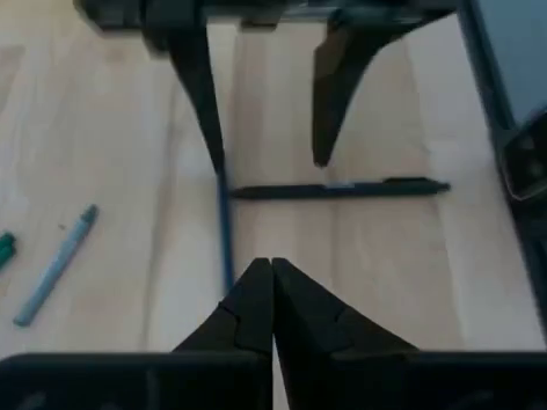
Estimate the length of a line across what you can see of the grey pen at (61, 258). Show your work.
Actual size ≈ 8.9 cm
Endpoints: (19, 325), (95, 206)
Apparent size = √((95 - 19)² + (325 - 206)²) = 141 px
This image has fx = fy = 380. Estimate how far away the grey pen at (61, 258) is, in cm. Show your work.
Distance = focal length × actual size / apparent size = 380 × 8.9 / 141 = 24.0 cm
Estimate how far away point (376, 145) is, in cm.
26.5
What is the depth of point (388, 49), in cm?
29.9
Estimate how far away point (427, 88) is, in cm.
28.1
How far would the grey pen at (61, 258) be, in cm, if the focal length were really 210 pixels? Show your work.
Distance = focal length × actual size / apparent size = 210 × 8.9 / 141 = 13.3 cm
